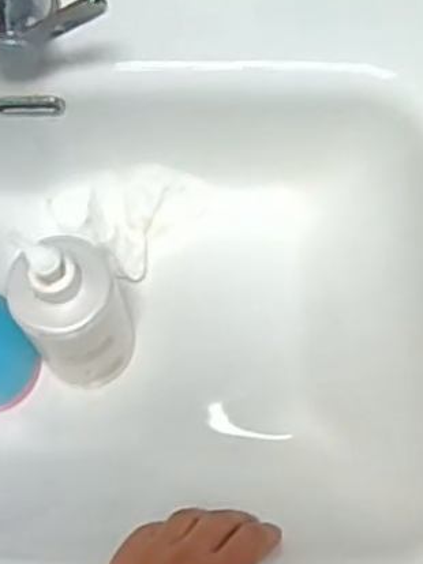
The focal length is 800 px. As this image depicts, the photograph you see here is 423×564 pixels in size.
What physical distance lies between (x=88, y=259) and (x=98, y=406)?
0.234 m

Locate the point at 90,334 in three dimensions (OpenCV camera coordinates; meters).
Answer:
(-0.081, 0.035, 0.539)

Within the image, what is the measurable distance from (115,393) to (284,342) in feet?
0.533

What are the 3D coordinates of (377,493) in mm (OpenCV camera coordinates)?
(125, 160, 621)

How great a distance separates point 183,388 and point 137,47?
294mm

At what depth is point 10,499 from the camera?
0.701 meters

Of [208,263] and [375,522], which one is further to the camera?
[208,263]

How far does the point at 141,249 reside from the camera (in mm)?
643

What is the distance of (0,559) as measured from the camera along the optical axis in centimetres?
69.9

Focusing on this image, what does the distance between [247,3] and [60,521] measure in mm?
468

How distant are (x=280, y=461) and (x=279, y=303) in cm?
13.1

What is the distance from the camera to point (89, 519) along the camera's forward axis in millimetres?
713

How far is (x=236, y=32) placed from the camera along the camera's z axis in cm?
64.3

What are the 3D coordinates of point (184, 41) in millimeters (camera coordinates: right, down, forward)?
(-22, -197, 643)

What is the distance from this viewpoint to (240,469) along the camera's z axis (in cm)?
69.4

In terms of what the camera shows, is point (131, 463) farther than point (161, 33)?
Yes

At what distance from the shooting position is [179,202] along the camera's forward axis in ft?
2.231

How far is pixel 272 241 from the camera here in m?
0.653

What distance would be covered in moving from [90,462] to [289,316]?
0.737 feet

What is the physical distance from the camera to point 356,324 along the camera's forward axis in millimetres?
622

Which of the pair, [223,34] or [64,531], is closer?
[223,34]
